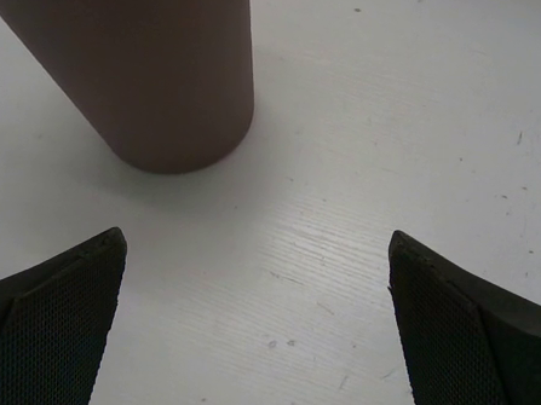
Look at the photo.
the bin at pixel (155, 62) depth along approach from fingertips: 6.9 in.
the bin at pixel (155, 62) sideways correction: Left by 2.8 in.
